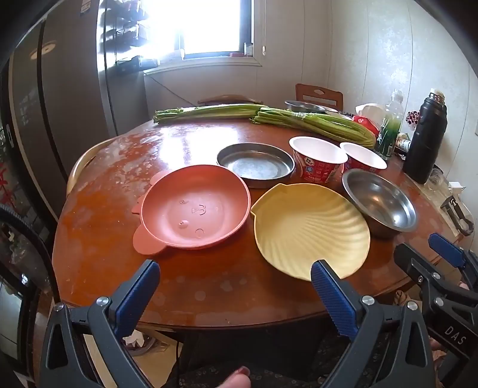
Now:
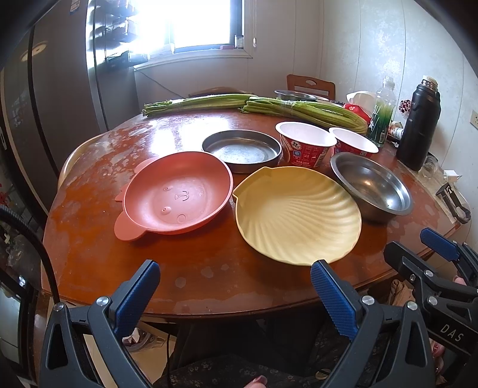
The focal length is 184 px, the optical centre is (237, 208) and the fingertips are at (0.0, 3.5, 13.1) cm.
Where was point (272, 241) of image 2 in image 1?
[288, 257]
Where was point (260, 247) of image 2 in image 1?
[277, 263]
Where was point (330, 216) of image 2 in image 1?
[341, 233]
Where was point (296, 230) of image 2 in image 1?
[309, 246]
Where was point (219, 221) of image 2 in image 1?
[236, 237]
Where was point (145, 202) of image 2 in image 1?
[161, 215]
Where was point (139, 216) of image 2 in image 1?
[157, 230]
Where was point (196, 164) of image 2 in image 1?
[212, 178]
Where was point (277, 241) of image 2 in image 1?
[292, 258]
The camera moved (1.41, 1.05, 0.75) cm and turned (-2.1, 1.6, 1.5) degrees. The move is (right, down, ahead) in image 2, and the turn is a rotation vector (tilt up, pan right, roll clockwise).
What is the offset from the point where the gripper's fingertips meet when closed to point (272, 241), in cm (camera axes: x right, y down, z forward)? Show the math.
Same point in image 1: (288, 257)
Lens distortion: too large to triangulate
Estimated depth ≈ 17.7 cm
Right of the camera = (x - centre x) · depth / focal length = (272 - 237) · 17.7 / 184 = 3.4 cm
Down from the camera = (y - centre y) · depth / focal length = (241 - 208) · 17.7 / 184 = 3.2 cm
From the fingertips = (right, down, depth) - fingertips = (3.4, 3.2, 17.7) - (0.0, 3.5, 13.1) = (3.4, -0.3, 4.6) cm
Between the fingers? no
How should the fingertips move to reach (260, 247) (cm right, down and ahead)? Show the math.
Same point in image 1: (277, 263)
Lens distortion: too large to triangulate
Estimated depth ≈ 16.4 cm
Right of the camera = (x - centre x) · depth / focal length = (260 - 237) · 16.4 / 184 = 2.0 cm
Down from the camera = (y - centre y) · depth / focal length = (247 - 208) · 16.4 / 184 = 3.5 cm
From the fingertips = (right, down, depth) - fingertips = (2.0, 3.5, 16.4) - (0.0, 3.5, 13.1) = (2.0, 0.0, 3.3) cm
Between the fingers? no
